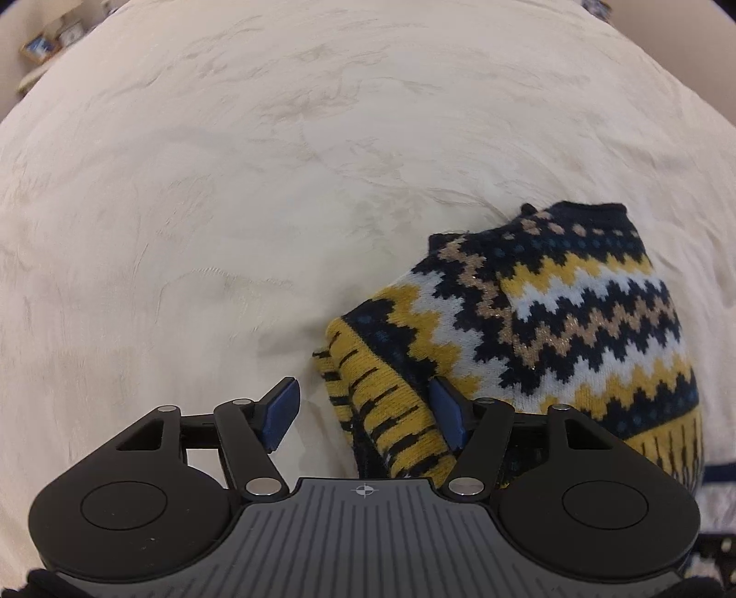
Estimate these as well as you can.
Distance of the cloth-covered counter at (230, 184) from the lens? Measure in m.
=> 0.215 metres
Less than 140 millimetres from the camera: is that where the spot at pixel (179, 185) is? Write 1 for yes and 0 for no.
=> 0
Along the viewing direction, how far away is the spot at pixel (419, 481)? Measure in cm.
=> 6.3 centimetres
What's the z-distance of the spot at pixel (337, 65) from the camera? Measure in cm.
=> 29.8 centimetres
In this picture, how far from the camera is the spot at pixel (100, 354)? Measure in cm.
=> 15.5 centimetres
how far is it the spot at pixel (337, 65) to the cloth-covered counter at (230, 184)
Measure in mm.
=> 201 millimetres
